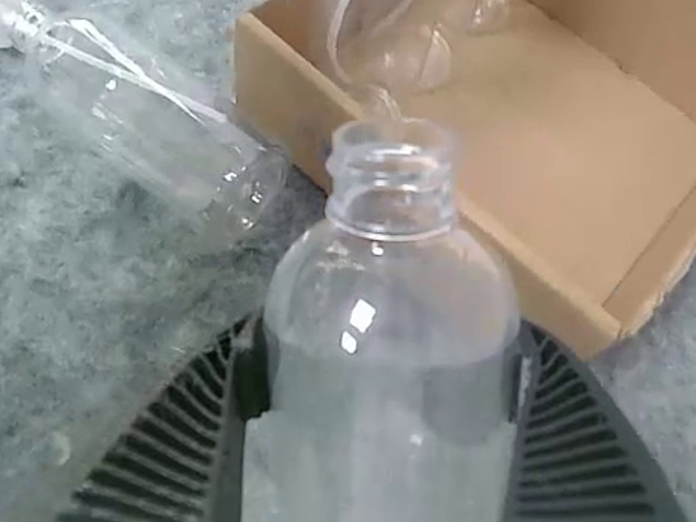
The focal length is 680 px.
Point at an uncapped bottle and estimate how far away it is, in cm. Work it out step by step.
Location: (382, 284)
Opposite edges: (266, 345), (514, 369)
Apparent span = √((514 - 266)² + (369 - 345)²) = 249 px
Actual span ≈ 4.4 cm
Distance from the camera = focal length · actual span / apparent span = 680 · 4.4 / 249 = 12.0 cm
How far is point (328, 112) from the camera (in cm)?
21.7
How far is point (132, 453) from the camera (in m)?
0.09
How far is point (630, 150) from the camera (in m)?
0.29
